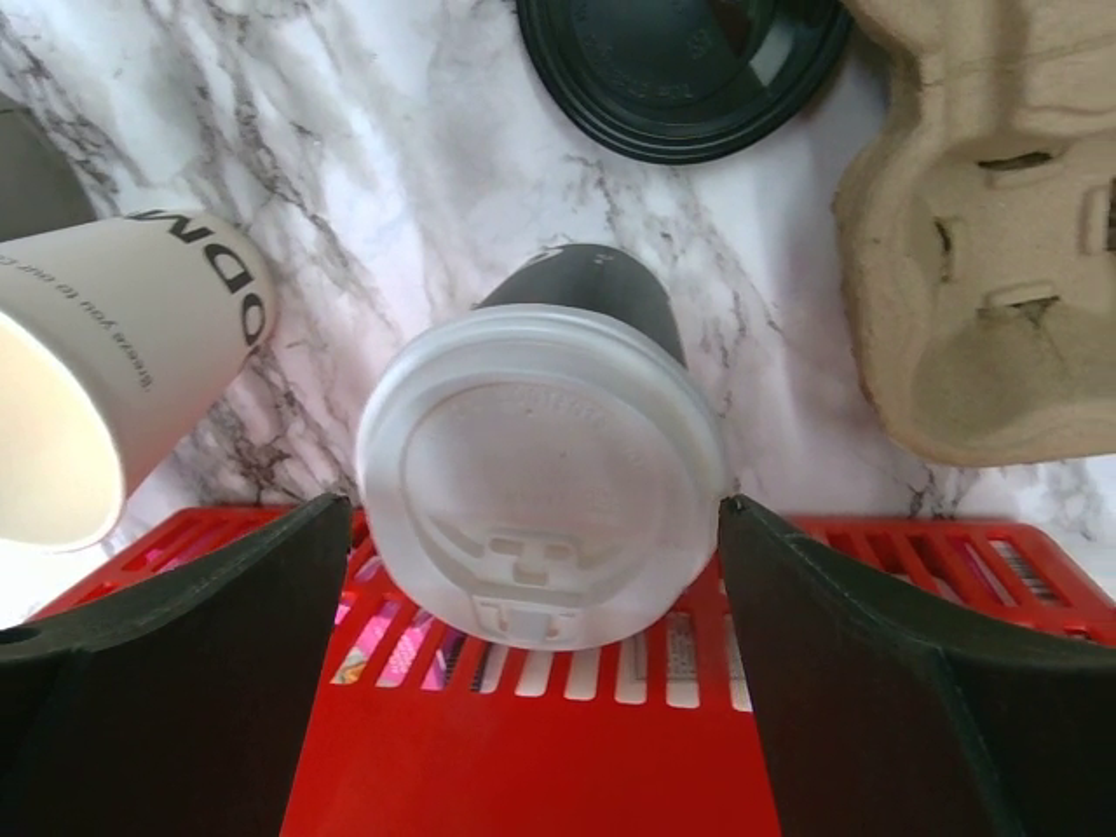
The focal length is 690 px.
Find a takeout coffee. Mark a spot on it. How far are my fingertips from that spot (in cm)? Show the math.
Where the fingertips would meet: pixel (533, 513), depth ≈ 14.9 cm
Takeout coffee: pixel (543, 461), depth ≈ 14.6 cm
Ahead = object depth - fingertip depth = 14.6 - 14.9 = -0.3 cm
Right of the fingertips ≈ 0.2 cm
Down from the fingertips ≈ -1.1 cm
Total distance = sqrt(ahead^2 + right^2 + down^2) = sqrt((-0.3)^2 + 0.2^2 + (-1.1)^2) = 1.2 cm
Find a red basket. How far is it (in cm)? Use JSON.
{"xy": [525, 752], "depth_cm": 18.3}
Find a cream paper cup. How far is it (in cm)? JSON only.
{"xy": [122, 349], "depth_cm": 18.4}
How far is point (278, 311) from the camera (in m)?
0.274
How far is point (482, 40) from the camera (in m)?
0.212
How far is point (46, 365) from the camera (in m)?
0.168
